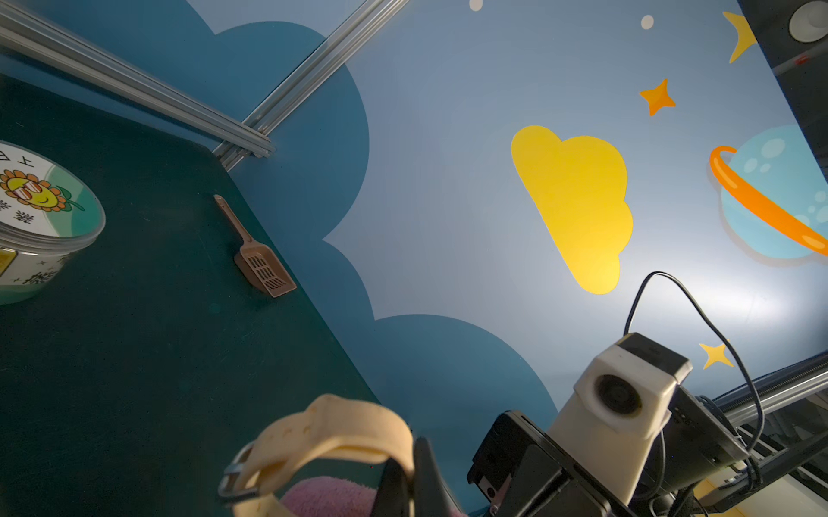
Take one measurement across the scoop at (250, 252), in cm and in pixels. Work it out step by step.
True size ≈ 19.6 cm
Edges: (213, 199), (280, 295)
Size in pixels = √((280 - 213)² + (295 - 199)²) = 117 px
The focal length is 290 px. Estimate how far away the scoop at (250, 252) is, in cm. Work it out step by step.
Distance from the camera = focal length · true size / size in pixels = 290 · 19.6 / 117 = 48.6 cm
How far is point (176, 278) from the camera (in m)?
0.369
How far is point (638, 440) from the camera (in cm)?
15.0
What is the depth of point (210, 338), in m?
0.368
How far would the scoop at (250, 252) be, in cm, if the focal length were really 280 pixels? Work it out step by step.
Distance from the camera = focal length · true size / size in pixels = 280 · 19.6 / 117 = 46.9 cm
